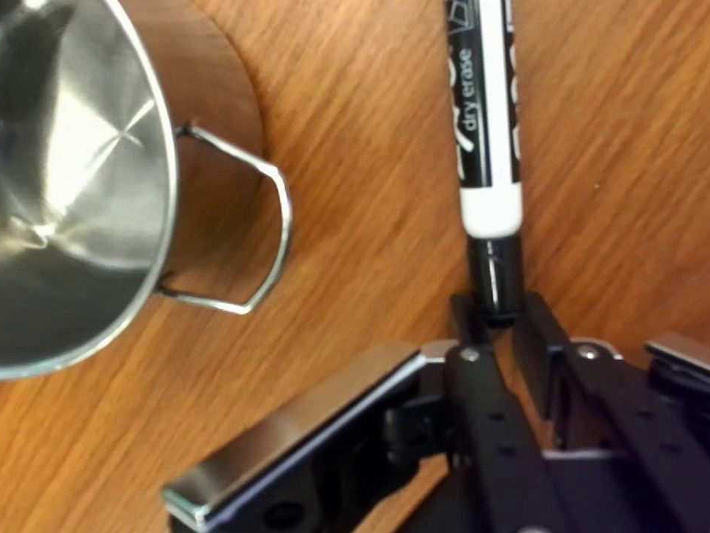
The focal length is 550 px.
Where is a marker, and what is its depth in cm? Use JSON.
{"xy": [483, 80], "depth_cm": 14.0}
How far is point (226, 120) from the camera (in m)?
0.133
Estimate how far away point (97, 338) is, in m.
0.112
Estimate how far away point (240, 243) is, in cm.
17.5
